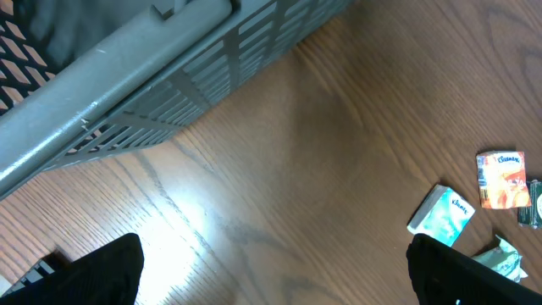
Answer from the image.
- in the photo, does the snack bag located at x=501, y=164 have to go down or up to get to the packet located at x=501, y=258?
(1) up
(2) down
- 2
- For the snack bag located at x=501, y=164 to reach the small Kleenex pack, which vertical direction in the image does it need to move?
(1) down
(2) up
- 1
